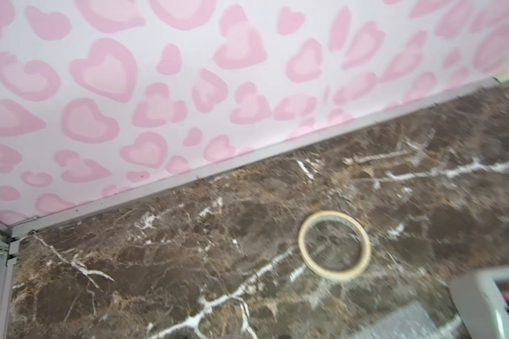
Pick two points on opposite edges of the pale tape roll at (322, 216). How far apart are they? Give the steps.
True span ≈ 9.6 cm
Opposite edges: (298, 236), (370, 255)
Span in the image = √((370 - 298)² + (255 - 236)²) = 74 px
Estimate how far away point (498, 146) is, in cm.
42.3
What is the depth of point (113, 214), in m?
0.446
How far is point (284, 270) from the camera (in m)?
0.368
